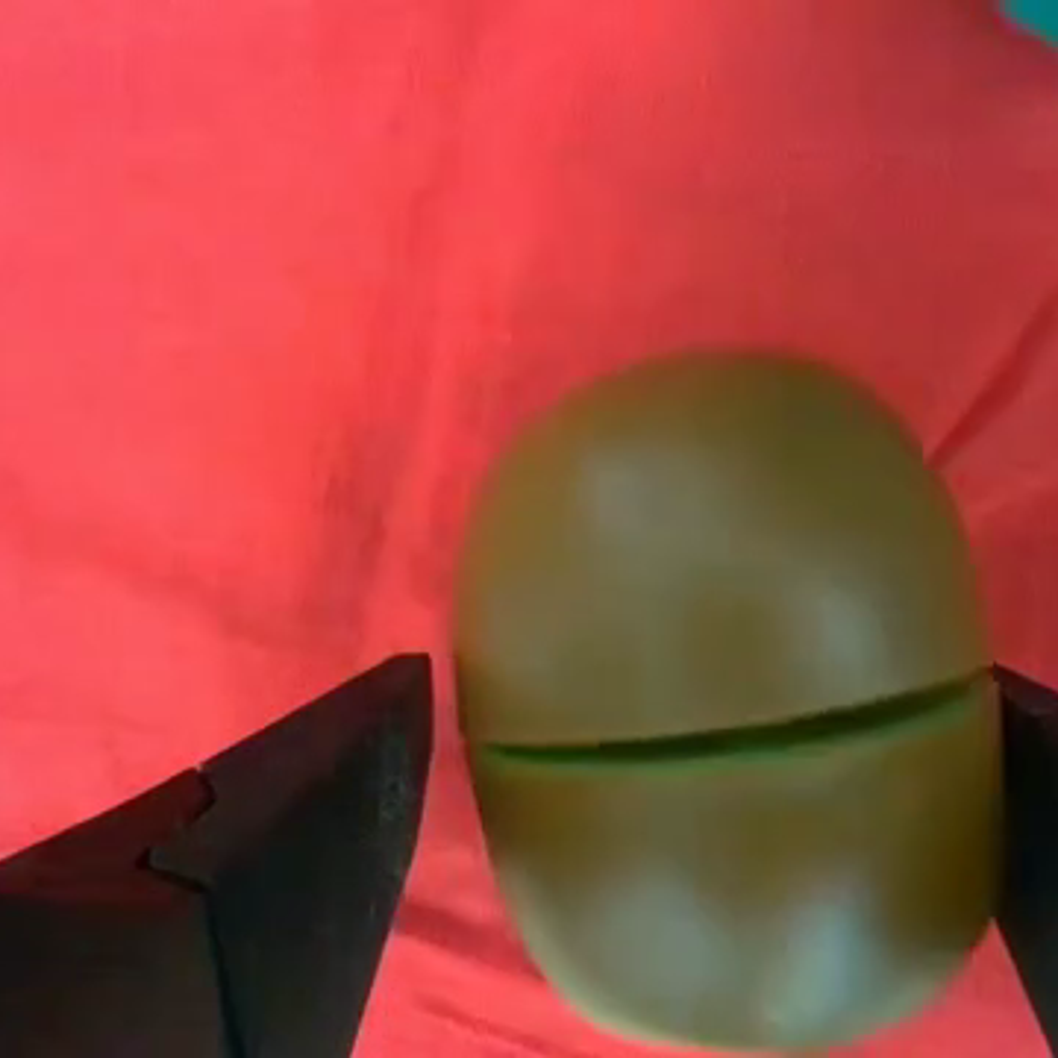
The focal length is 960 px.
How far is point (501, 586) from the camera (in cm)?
9.3
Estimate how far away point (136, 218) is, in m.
0.112
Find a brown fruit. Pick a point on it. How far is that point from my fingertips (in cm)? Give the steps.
Where the fingertips would meet: pixel (690, 706), depth ~ 11.0 cm
Brown fruit: pixel (724, 692), depth ~ 8.3 cm
Ahead = object depth - fingertip depth = 8.3 - 11.0 = -2.7 cm
Right of the fingertips ~ 0.0 cm
Down from the fingertips ~ -0.6 cm
Total distance = sqrt(ahead**2 + right**2 + down**2) = sqrt((-2.7)**2 + 0.0**2 + (-0.6)**2) = 2.8 cm
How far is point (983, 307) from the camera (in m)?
0.111
